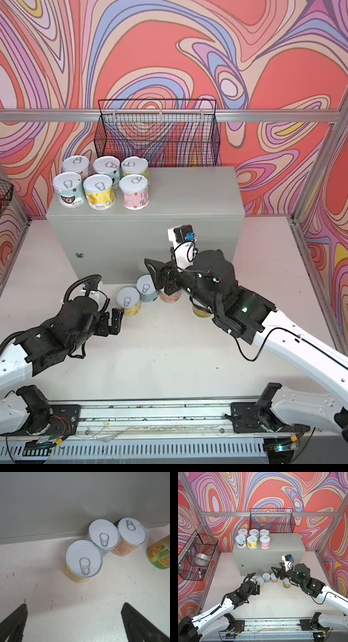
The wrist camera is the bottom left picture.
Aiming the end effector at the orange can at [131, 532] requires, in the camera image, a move up.
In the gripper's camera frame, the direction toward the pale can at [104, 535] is up.
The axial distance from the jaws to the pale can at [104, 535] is 15.1 cm.
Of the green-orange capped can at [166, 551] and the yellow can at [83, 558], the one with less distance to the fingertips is the yellow can.
